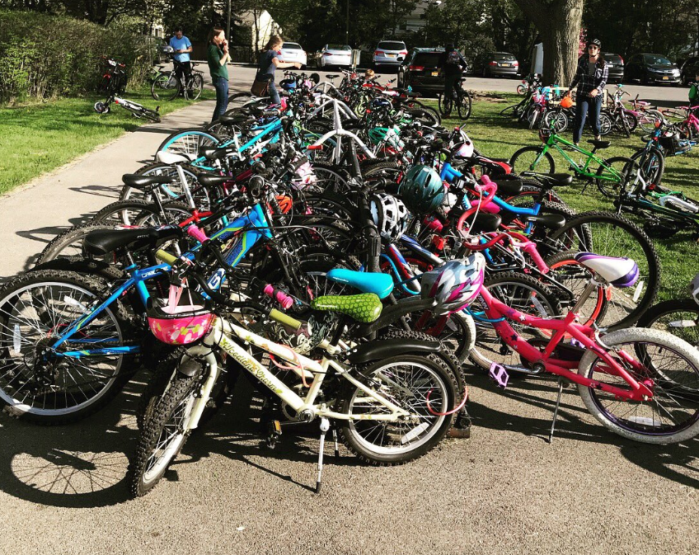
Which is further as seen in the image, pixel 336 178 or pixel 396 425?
pixel 336 178

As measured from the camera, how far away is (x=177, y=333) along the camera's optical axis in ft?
9.09

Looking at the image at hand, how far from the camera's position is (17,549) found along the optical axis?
106 inches

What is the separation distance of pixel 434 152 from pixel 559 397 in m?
2.58

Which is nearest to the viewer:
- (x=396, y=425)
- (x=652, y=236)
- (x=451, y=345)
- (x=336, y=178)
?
(x=396, y=425)

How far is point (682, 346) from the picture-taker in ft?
11.2

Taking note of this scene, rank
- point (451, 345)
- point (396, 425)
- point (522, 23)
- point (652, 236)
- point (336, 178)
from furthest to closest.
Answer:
1. point (522, 23)
2. point (652, 236)
3. point (336, 178)
4. point (451, 345)
5. point (396, 425)

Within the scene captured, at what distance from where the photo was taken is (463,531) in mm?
2932

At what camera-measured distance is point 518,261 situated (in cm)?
439

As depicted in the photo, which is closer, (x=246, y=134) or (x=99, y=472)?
(x=99, y=472)

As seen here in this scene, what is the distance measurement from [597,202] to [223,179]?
611 cm

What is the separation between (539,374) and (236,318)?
6.87 ft

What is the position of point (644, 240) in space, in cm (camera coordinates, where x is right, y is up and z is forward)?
(224, 28, 502)

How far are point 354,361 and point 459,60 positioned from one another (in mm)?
15056

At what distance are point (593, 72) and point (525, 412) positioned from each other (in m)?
10.3

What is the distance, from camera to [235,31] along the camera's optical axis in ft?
145

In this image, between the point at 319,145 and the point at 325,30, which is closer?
the point at 319,145

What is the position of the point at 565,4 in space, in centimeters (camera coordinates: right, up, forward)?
(535, 675, 1631)

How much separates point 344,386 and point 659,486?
1.66 meters

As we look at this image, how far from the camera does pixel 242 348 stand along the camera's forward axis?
3023mm

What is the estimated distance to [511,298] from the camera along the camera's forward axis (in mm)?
4289

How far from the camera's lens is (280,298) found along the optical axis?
3.08 m

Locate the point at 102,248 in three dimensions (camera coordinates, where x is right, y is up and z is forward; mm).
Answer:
(-1242, 145, 3316)
